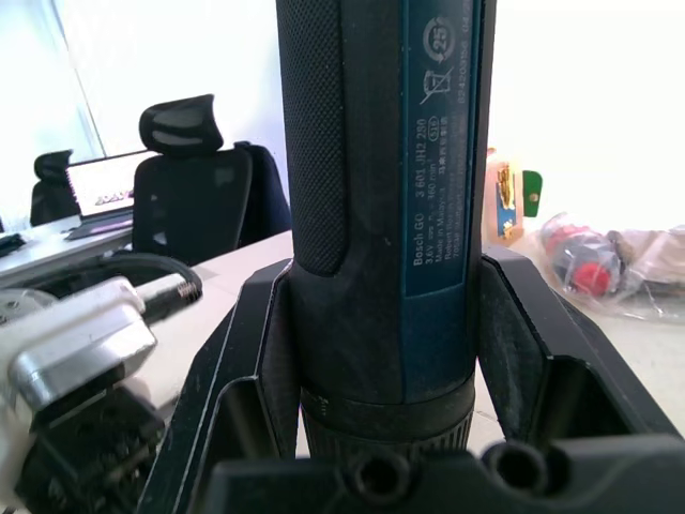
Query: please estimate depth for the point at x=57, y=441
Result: around 15.1 cm
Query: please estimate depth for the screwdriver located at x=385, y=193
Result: around 6.7 cm
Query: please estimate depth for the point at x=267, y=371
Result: around 6.4 cm
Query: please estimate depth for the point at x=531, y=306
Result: around 6.6 cm
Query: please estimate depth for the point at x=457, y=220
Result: around 7.2 cm
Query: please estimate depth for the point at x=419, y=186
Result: around 6.8 cm
